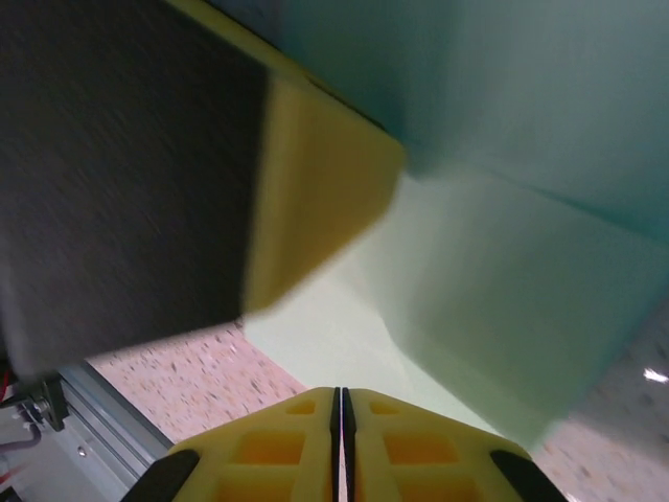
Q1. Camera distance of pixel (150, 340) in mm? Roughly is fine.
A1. 59

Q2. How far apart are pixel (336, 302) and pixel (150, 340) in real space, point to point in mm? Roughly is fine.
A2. 67

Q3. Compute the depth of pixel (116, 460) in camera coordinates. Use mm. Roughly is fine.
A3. 305

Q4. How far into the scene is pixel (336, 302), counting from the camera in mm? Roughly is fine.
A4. 120

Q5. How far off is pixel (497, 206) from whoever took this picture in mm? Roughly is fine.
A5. 84

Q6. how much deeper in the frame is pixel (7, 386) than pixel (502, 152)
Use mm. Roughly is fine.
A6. 304

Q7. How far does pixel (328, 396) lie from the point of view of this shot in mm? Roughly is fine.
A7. 82

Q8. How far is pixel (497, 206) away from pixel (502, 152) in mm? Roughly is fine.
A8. 11

